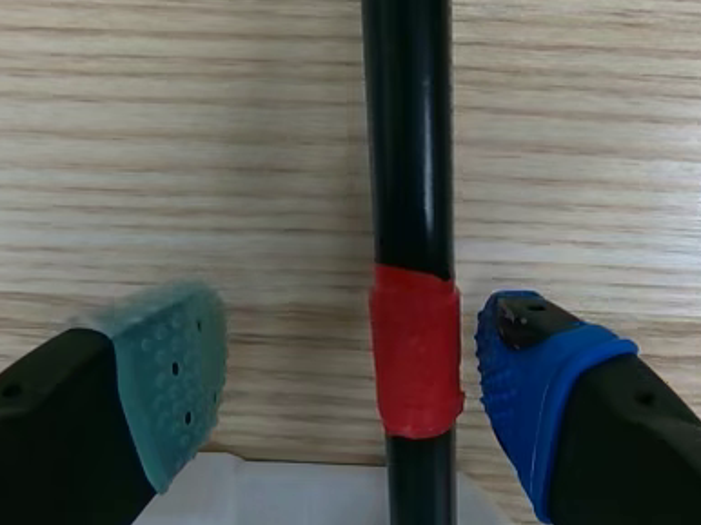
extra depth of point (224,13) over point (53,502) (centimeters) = 4
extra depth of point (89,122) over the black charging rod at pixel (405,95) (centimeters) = 5
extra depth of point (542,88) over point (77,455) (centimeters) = 4
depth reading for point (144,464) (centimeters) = 9
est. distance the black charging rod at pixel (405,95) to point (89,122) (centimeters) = 7
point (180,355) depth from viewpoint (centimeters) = 10
